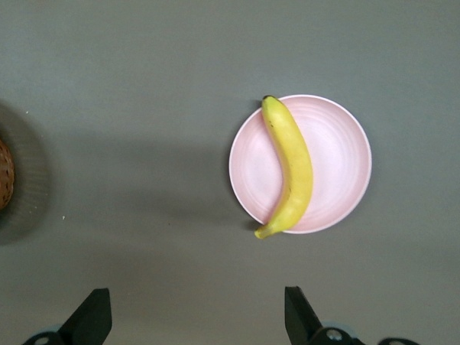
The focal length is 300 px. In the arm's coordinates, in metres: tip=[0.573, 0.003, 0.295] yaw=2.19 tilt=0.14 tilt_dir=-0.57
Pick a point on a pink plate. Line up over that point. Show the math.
Pink plate: pixel (336, 141)
Spot straight below the gripper: (233, 191)
Error right in the image ≈ 0.146 m
Error up in the image ≈ 0.077 m
Image right, in the arm's axes = (cos(yaw), sin(yaw)) = (cos(2.19), sin(2.19)) = (-0.580, 0.814)
Image up, in the arm's axes = (-sin(yaw), cos(yaw)) = (-0.814, -0.580)
Move = error right * image right + error up * image up = 0.146 * (-0.580, 0.814) + 0.077 * (-0.814, -0.580) = (-0.147, 0.074) m
Target = tip + move = (0.573, 0.003) + (-0.147, 0.074) = (0.426, 0.077) m
Distance to move = sqrt((-0.147)^2 + 0.074^2) = 0.165 m
Lined up already (within 0.02 m)? 0.165 >= 0.02, so no
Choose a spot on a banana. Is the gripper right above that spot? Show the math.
Banana: pixel (287, 139)
Spot straight below the gripper: (233, 191)
Error right in the image ≈ 0.074 m
Error up in the image ≈ 0.079 m
Image right, in the arm's axes = (cos(yaw), sin(yaw)) = (cos(2.19), sin(2.19)) = (-0.580, 0.814)
Image up, in the arm's axes = (-sin(yaw), cos(yaw)) = (-0.814, -0.580)
Move = error right * image right + error up * image up = 0.074 * (-0.580, 0.814) + 0.079 * (-0.814, -0.580) = (-0.107, 0.014) m
Target = tip + move = (0.573, 0.003) + (-0.107, 0.014) = (0.466, 0.017) m
Distance to move = sqrt((-0.107)^2 + 0.014^2) = 0.108 m
Lined up (within 0.02 m)? 0.108 >= 0.02, so no
